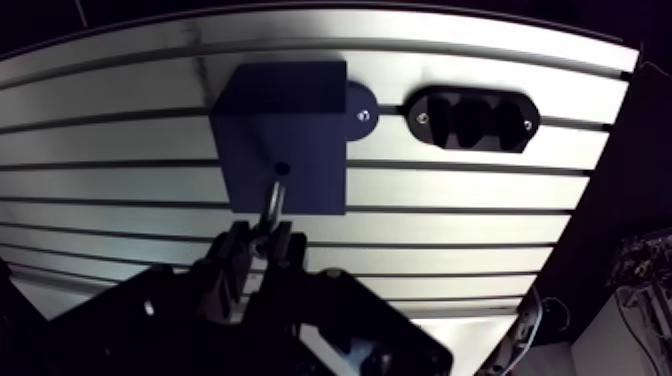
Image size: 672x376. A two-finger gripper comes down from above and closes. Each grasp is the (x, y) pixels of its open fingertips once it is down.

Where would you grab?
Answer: [[468, 155], [475, 72]]

